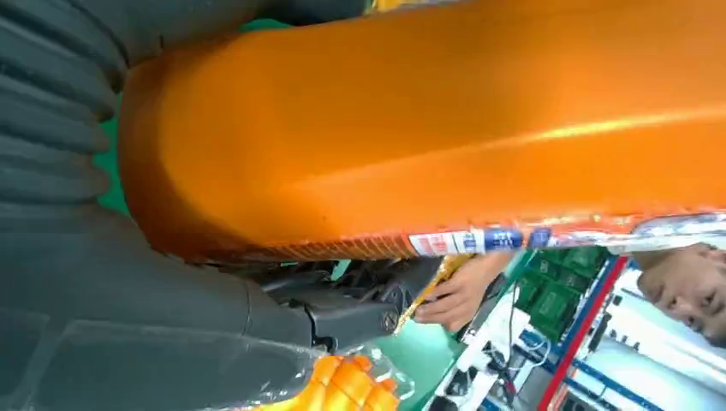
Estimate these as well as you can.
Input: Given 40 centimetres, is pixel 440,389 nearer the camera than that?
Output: No
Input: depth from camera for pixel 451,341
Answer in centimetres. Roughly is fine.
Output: That's 68 centimetres.
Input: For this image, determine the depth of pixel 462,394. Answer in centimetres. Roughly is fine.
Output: It's roughly 80 centimetres from the lens.
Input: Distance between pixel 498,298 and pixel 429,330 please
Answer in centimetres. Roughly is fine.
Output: The distance is about 22 centimetres.
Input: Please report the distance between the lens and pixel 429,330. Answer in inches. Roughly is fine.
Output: About 23 inches.
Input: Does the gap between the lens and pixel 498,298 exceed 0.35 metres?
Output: Yes
